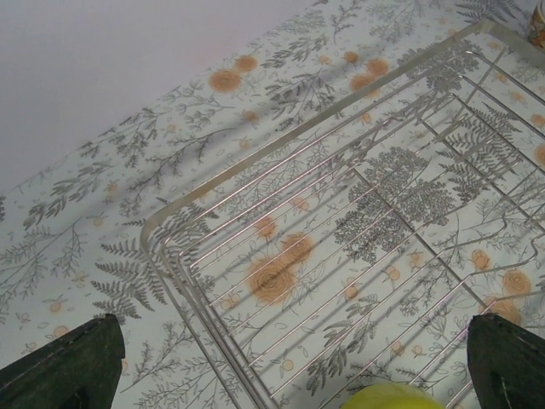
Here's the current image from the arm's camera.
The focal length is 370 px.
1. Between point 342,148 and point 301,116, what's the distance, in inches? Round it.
3 inches
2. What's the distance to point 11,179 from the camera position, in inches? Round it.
16 inches
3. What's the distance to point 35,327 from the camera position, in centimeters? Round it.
34 centimeters
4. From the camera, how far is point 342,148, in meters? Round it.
0.42 meters
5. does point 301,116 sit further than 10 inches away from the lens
Yep
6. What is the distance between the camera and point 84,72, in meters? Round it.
0.37 meters
